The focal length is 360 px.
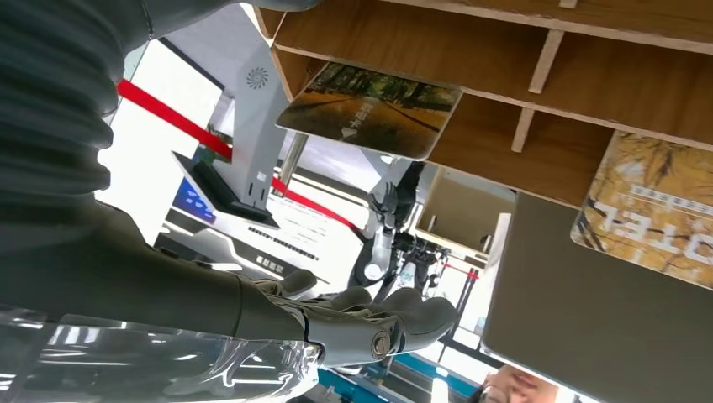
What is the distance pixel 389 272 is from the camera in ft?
6.562

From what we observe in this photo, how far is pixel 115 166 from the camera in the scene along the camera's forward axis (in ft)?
9.557

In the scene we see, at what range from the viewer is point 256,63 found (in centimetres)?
144.2
